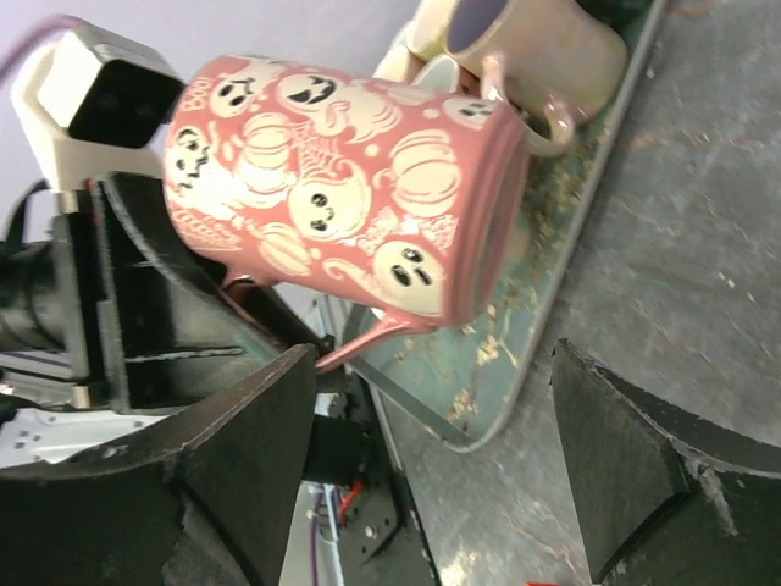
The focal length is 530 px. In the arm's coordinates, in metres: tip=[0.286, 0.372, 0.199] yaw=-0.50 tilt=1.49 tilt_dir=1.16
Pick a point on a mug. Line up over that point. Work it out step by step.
Mug: pixel (345, 177)
Going straight down, the gripper lands at: (740, 465)
Error right in the image ≈ -0.004 m
Error up in the image ≈ 0.050 m
Image right, in the arm's axes = (cos(yaw), sin(yaw)) = (cos(-0.50), sin(-0.50)) = (0.878, -0.479)
Image up, in the arm's axes = (-sin(yaw), cos(yaw)) = (0.479, 0.878)
Move = error right * image right + error up * image up = -0.004 * (0.878, -0.479) + 0.050 * (0.479, 0.878) = (0.020, 0.046) m
New position = tip + move = (0.286, 0.372) + (0.020, 0.046) = (0.306, 0.418) m
Distance to move = sqrt(0.020^2 + 0.046^2) = 0.050 m
Lined up before moving (within 0.02 m)? 0.050 >= 0.02, so no
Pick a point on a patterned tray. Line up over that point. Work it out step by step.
Patterned tray: pixel (450, 372)
Going straight down, the gripper lands at: (740, 465)
Error right in the image ≈ -0.210 m
Error up in the image ≈ 0.120 m
Image right, in the arm's axes = (cos(yaw), sin(yaw)) = (cos(-0.50), sin(-0.50)) = (0.878, -0.479)
Image up, in the arm's axes = (-sin(yaw), cos(yaw)) = (0.479, 0.878)
Move = error right * image right + error up * image up = -0.210 * (0.878, -0.479) + 0.120 * (0.479, 0.878) = (-0.127, 0.206) m
New position = tip + move = (0.286, 0.372) + (-0.127, 0.206) = (0.159, 0.578) m
Distance to move = sqrt((-0.127)^2 + 0.206^2) = 0.242 m
Lined up before moving (within 0.02 m)? 0.242 >= 0.02, so no
